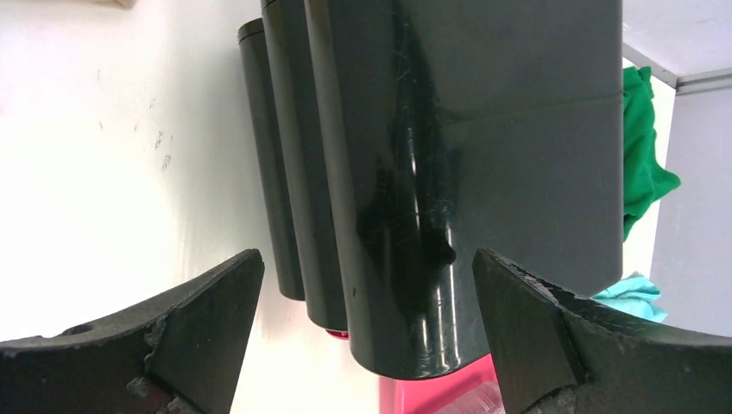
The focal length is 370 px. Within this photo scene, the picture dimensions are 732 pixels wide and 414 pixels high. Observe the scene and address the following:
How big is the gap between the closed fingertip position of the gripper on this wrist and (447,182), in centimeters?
4.4

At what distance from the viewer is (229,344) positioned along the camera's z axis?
0.111 m

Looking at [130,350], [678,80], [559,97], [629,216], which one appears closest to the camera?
[130,350]

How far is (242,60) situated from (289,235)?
0.394ft

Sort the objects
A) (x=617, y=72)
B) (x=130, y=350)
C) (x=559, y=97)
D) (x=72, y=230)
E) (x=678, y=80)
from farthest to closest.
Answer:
(x=678, y=80) > (x=72, y=230) > (x=617, y=72) > (x=559, y=97) > (x=130, y=350)

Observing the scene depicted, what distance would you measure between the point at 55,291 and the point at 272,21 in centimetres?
21.4

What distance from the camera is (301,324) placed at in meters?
0.321

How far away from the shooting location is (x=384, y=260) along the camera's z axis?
15.0 centimetres

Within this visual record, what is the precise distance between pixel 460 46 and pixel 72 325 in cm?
28.4

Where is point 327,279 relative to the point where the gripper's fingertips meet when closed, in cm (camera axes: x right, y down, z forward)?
(-2.3, 2.1, 5.8)

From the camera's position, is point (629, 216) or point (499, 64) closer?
point (499, 64)

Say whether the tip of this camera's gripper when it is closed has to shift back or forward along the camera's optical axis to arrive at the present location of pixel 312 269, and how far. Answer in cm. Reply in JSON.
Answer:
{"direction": "forward", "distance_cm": 6.3}

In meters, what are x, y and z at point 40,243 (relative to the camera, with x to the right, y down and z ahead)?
(-0.204, 0.022, 0.227)

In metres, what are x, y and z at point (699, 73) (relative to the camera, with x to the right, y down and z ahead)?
(0.580, -0.239, 0.654)

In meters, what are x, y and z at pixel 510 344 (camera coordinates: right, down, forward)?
(0.041, 0.040, 0.110)

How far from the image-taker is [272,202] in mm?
255

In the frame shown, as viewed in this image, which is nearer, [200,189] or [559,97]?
[559,97]

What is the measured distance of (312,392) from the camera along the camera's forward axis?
333 mm

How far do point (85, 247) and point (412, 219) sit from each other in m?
0.222

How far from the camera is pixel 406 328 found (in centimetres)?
15.7

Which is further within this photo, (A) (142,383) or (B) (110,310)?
(B) (110,310)

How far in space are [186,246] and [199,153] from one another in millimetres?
68

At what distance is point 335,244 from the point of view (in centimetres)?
19.9

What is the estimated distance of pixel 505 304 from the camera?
0.114 metres

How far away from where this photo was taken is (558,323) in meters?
0.083

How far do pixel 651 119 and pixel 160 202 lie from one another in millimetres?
552

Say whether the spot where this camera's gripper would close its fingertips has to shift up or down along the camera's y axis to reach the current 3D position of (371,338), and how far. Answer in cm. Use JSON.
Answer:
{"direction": "down", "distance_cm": 3.9}
